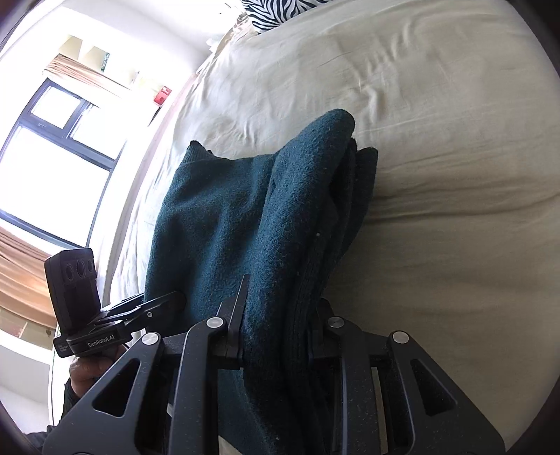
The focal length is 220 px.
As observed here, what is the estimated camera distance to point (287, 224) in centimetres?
8.8

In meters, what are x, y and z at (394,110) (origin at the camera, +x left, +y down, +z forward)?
(-0.110, -0.103, 0.153)

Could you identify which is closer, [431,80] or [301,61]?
[431,80]

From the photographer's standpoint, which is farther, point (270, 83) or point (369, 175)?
point (270, 83)

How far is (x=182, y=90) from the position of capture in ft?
4.768

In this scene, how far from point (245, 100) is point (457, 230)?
0.377 metres

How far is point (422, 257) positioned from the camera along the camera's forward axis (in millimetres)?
110

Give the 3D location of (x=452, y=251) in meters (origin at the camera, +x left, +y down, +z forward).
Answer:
(-0.110, 0.017, 0.098)

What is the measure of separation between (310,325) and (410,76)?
241 mm

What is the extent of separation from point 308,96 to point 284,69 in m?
0.128

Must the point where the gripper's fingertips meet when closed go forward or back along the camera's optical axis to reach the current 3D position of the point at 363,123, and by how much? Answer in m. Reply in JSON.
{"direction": "forward", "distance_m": 0.042}

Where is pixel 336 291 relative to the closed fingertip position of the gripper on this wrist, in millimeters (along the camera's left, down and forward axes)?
(-43, 11, 12)

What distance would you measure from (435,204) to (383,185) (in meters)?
0.043

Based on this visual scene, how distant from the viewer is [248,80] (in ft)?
1.259

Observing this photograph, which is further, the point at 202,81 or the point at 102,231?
the point at 102,231

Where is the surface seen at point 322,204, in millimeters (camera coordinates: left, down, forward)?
(-21, -8, 91)

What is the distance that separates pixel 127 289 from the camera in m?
0.438

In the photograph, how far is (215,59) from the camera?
2.569ft

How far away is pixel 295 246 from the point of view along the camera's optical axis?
3.32 inches

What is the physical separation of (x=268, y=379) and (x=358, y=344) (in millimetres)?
38

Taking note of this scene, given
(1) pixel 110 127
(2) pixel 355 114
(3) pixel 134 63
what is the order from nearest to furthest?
(2) pixel 355 114
(3) pixel 134 63
(1) pixel 110 127

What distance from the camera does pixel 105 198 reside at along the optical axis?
1.700 meters

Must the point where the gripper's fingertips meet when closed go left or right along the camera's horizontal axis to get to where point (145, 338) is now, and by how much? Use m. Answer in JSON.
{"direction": "left", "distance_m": 0.051}

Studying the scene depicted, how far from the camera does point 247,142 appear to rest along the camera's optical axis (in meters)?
0.279

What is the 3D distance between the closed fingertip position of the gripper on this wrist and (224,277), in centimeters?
4.5

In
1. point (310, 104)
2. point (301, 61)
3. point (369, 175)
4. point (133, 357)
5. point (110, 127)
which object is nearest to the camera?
point (133, 357)
